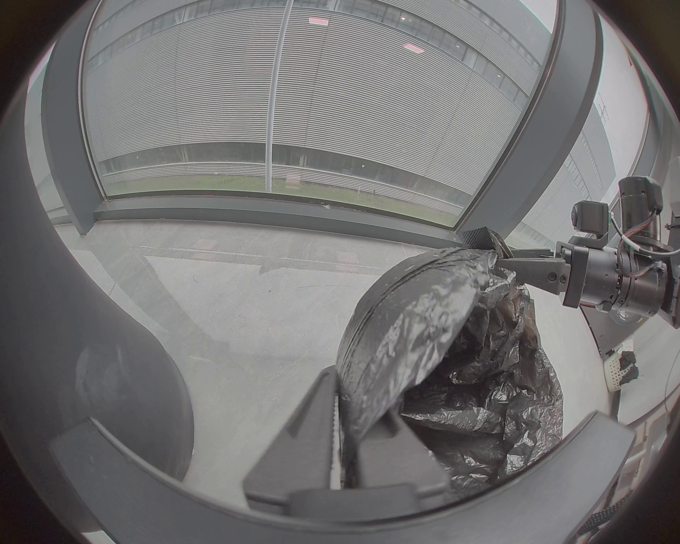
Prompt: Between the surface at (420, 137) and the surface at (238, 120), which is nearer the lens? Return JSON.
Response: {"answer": "surface at (238, 120)"}

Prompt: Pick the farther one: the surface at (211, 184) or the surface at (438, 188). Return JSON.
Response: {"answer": "surface at (438, 188)"}

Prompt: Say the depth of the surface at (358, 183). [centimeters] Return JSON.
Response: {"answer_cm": 51}

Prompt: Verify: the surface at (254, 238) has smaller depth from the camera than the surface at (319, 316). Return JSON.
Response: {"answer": false}

